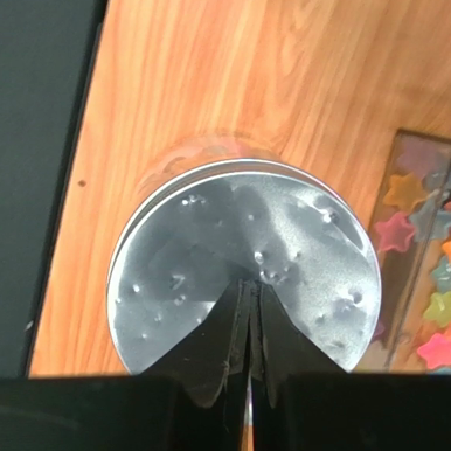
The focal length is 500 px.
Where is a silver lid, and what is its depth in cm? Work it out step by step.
Position in the image: (244, 259)
Edges: (110, 267), (377, 263)
Apparent size = √((377 - 110)² + (267 - 263)²) = 267 px
Actual size ≈ 8.0 cm
Distance from the camera = focal length × actual size / apparent size = 500 × 8.0 / 267 = 15.0 cm
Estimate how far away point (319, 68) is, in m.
0.234
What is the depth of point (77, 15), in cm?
21.1
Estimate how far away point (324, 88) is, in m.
0.238
